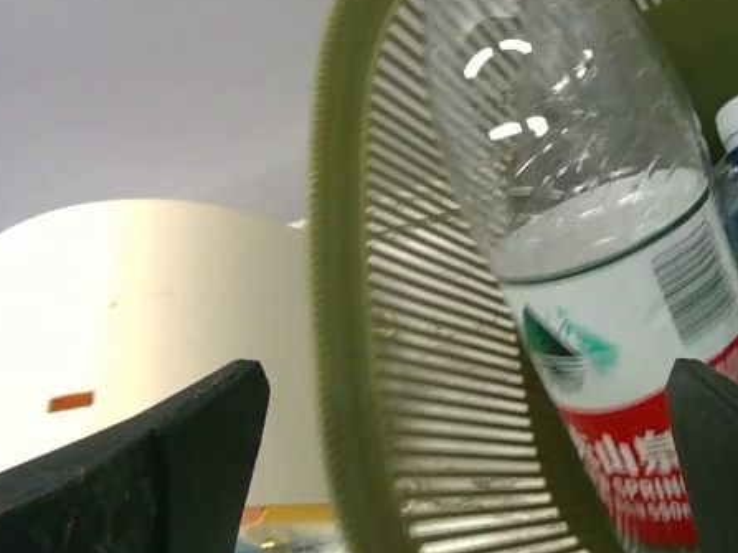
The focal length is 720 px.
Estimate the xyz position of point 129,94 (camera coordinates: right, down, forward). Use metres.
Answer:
(-0.140, -0.109, 0.459)

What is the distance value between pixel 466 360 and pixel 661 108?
0.099 metres

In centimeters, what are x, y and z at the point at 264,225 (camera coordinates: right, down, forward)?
(-5.8, -3.0, 43.3)

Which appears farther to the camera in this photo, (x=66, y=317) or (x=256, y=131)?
(x=256, y=131)

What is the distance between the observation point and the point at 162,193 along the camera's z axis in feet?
1.919

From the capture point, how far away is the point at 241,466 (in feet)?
0.460

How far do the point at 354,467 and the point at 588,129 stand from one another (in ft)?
0.336

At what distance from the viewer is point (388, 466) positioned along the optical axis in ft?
0.610

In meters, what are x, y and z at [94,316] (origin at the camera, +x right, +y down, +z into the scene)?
(-0.131, 0.019, 0.375)

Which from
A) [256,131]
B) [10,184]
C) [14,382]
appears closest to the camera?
[14,382]

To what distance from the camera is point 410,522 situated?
0.180 m

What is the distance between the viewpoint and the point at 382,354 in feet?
0.663

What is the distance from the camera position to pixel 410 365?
0.681ft

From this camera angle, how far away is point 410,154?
231 millimetres

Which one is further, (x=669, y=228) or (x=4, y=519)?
(x=669, y=228)

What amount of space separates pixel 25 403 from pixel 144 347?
0.192ft

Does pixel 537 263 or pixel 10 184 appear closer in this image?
pixel 537 263

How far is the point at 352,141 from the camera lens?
0.712 feet

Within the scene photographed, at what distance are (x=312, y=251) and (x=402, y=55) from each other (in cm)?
7.5

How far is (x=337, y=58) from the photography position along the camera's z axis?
218 mm

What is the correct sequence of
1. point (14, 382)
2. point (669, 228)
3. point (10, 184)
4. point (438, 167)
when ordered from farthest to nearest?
1. point (10, 184)
2. point (14, 382)
3. point (438, 167)
4. point (669, 228)

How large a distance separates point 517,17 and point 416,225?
0.076 metres

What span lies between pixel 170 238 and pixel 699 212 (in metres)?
0.293
